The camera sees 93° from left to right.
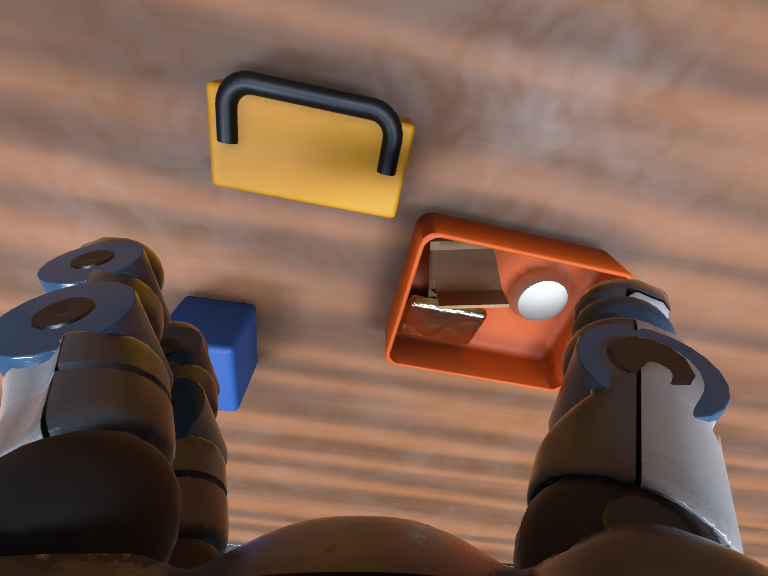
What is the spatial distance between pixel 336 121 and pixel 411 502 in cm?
40.1

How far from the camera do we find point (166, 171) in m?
0.211

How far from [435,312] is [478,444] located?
0.606 ft

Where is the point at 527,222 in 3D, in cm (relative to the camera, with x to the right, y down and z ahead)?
(8.9, -4.1, 22.7)

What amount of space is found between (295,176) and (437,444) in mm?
281

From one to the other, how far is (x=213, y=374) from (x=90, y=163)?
0.177 meters

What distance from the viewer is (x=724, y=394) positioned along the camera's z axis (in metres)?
0.067

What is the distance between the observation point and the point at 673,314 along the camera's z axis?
0.265 meters

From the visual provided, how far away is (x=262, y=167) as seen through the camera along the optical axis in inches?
7.39

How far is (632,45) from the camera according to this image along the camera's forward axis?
177 millimetres

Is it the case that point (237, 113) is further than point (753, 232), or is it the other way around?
point (753, 232)

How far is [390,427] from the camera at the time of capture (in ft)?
1.105

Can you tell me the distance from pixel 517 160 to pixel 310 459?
0.327 metres

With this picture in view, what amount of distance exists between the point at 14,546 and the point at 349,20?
205 mm

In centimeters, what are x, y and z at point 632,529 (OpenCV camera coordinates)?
(2.9, 2.8, 4.2)

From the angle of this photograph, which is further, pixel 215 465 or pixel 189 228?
pixel 189 228

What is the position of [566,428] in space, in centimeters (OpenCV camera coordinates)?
(3.3, 2.5, 6.6)

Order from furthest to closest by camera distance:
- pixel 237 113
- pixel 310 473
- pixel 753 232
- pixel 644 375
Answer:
1. pixel 310 473
2. pixel 753 232
3. pixel 237 113
4. pixel 644 375

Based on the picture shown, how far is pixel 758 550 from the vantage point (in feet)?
1.542

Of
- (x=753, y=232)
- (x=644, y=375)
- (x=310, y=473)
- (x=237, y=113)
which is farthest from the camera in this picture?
(x=310, y=473)

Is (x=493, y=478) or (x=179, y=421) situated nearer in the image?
(x=179, y=421)

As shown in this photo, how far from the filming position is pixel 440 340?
0.261 metres

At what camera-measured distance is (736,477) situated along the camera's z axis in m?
0.379
